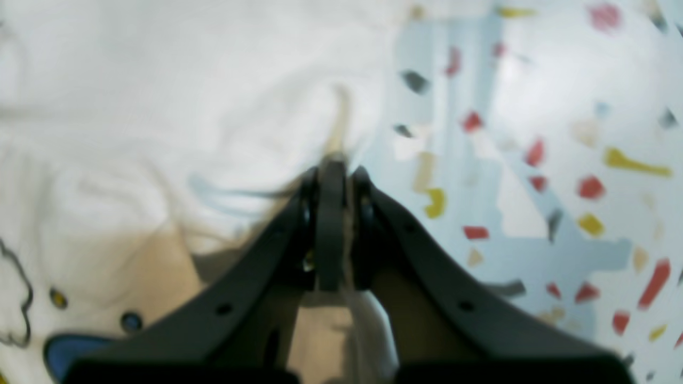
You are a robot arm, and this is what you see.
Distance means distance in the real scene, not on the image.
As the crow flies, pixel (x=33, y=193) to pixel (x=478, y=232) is 18.5 cm.
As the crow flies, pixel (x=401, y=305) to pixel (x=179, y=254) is 10.0 cm.
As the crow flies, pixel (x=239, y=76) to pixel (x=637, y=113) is 14.8 cm.
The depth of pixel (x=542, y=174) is 10.8 cm.
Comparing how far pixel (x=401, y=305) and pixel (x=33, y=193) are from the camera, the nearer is pixel (x=401, y=305).
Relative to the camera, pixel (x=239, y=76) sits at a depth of 11.6 cm.
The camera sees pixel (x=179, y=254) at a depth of 12.7 cm.
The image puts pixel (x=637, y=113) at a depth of 10.3 cm.
